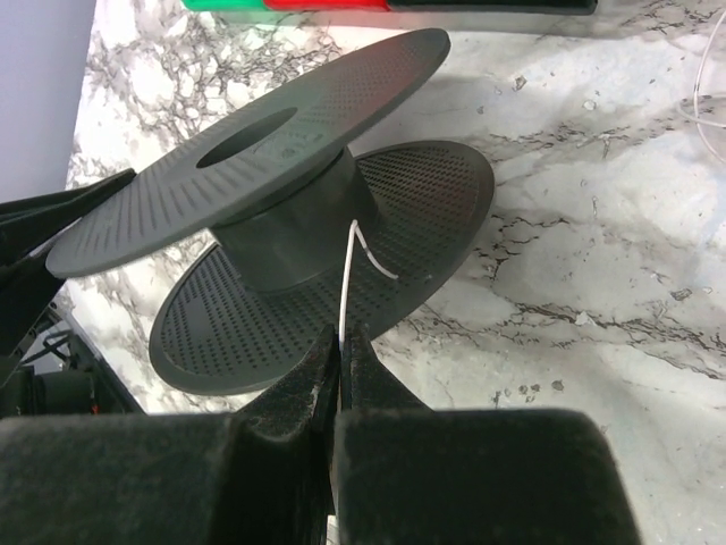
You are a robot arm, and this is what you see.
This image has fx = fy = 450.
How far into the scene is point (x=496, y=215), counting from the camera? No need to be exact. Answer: About 26 centimeters.
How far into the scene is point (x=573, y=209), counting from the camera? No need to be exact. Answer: About 23 centimeters.
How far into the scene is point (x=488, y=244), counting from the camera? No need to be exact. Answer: About 26 centimeters.
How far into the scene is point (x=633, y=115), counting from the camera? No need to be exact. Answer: About 21 centimeters.
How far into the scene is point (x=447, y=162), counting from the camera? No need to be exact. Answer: About 23 centimeters.
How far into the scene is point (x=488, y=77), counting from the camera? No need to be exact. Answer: About 26 centimeters.
